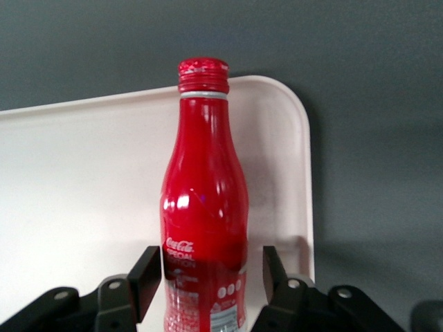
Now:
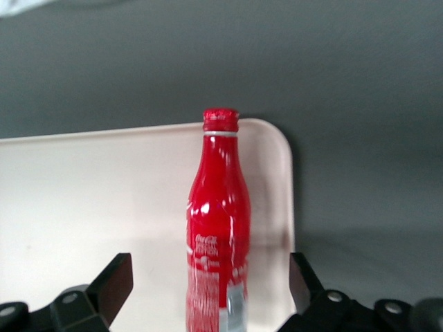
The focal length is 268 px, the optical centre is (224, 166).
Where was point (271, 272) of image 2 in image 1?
hidden
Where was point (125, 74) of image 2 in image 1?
[87, 26]
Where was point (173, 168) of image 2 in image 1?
[150, 148]
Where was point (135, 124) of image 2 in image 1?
[101, 91]
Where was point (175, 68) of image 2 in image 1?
[150, 13]
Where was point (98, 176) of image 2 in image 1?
[59, 160]
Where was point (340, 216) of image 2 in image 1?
[380, 210]
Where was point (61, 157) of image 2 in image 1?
[14, 138]
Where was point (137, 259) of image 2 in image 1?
[109, 266]
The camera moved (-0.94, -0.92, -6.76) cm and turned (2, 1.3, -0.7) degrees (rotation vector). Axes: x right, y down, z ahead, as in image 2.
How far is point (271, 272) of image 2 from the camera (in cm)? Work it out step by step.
In image 1: hidden, so can't triangulate
Estimated depth: about 24.6 cm
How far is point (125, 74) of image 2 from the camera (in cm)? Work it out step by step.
In image 1: (87, 26)
Lens distortion: small
With the camera's turn undone = (87, 26) rotated by (-2, -1.3, 0.7) degrees = (83, 34)
Parallax in x = 83 - 125 = -42 px
Pixels from centre = 83 - 224 = -141 px
Depth = (focal length * move right - pixels from centre * move ahead) / parallax = (268 * (-0.94) - (-141) * (-6.76)) / (-42) = (-251.92 - 953.16) / (-42) = -1205.08 / (-42) = 28.7 cm
